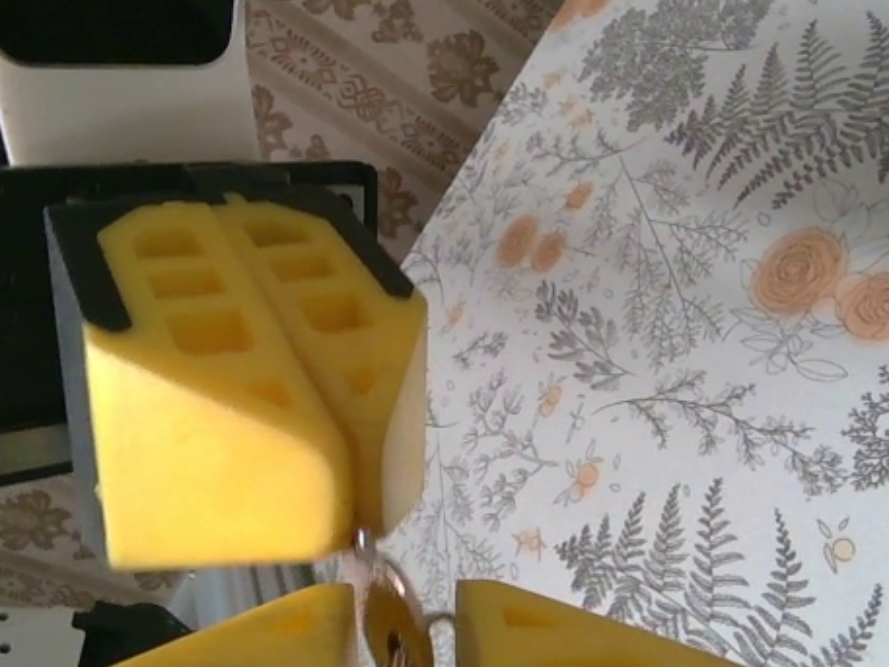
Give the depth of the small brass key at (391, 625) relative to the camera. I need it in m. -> 0.090
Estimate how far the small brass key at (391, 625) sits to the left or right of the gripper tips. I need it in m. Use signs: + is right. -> -0.002
